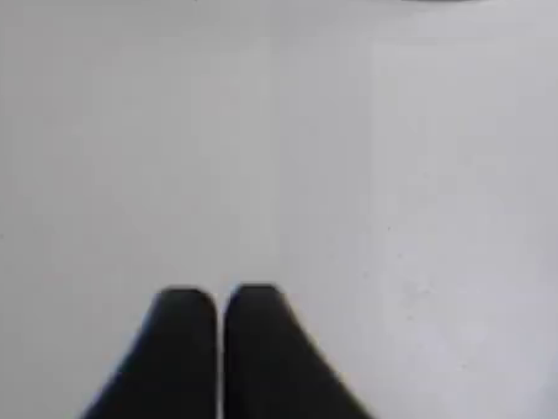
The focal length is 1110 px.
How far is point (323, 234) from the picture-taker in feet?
1.039

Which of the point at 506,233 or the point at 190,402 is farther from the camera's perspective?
the point at 506,233

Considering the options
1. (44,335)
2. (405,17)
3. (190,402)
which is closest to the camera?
(190,402)

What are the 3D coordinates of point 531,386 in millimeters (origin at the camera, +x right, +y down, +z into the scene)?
(65, 45, 298)

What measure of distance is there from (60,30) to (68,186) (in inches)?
2.31

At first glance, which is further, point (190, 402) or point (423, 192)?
point (423, 192)

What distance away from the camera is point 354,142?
13.11 inches

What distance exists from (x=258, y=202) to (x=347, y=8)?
0.261 ft

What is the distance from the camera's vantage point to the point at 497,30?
357mm

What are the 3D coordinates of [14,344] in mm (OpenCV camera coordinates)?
(-70, 36, 294)

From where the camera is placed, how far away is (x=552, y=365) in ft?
0.989

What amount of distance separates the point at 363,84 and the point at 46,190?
0.103 meters

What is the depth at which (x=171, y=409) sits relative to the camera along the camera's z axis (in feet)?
0.297

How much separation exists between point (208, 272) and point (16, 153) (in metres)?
0.069

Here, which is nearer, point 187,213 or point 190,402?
point 190,402

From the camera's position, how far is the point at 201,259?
311mm

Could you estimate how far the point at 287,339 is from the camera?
103 millimetres

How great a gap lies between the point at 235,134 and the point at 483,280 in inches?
3.24

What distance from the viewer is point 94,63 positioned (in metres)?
0.342

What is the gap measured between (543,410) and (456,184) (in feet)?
0.223

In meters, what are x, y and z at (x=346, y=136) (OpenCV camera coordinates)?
(0.020, -0.022, 0.334)

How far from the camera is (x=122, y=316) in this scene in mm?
301

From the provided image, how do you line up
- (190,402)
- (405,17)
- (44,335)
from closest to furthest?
1. (190,402)
2. (44,335)
3. (405,17)
